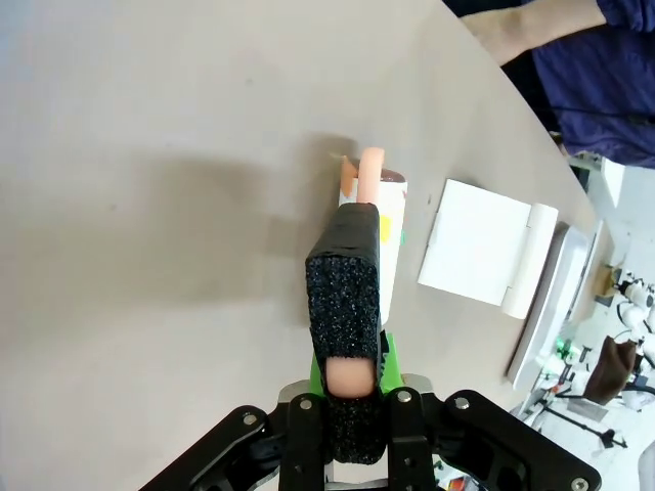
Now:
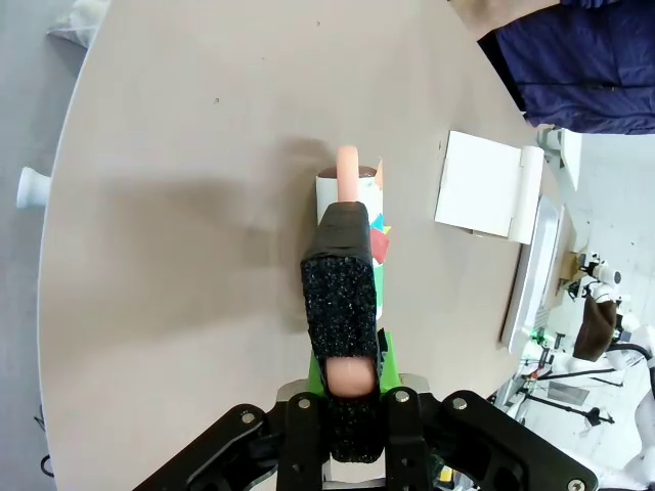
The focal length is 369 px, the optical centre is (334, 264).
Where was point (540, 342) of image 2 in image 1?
[564, 356]
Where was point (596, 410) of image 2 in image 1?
[611, 432]
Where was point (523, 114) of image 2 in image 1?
[556, 140]
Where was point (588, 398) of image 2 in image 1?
[606, 417]
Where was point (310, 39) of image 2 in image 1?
[234, 104]
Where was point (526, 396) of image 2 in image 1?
[544, 408]
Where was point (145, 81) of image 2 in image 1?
[30, 199]
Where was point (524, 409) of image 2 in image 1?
[541, 420]
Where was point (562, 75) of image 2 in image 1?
[604, 104]
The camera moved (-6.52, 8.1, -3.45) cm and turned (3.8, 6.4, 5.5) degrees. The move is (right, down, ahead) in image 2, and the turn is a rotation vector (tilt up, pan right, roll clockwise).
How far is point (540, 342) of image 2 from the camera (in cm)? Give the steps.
Same point in image 1: (564, 356)
Lens distortion: too large to triangulate
Estimated depth ≈ 222.4 cm
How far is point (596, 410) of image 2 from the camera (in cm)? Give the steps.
Same point in image 1: (611, 432)
Lens distortion: too large to triangulate
Estimated depth ≈ 214.7 cm
